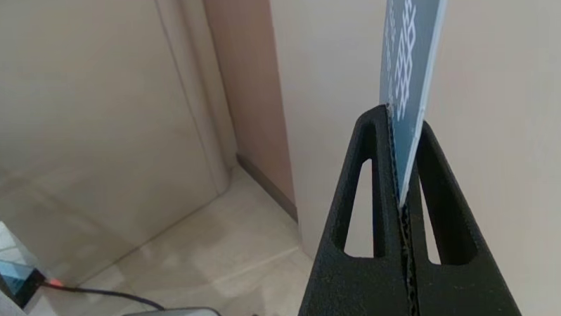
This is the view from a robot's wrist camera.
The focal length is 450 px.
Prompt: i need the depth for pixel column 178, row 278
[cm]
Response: 105.2 centimeters.

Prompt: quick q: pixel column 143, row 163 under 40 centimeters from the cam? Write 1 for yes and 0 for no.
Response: 0

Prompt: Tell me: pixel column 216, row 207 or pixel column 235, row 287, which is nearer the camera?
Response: Pixel column 235, row 287.

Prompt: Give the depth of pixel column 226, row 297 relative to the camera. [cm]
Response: 100.6 centimeters.

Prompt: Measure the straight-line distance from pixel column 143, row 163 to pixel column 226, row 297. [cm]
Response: 33.5 centimeters.

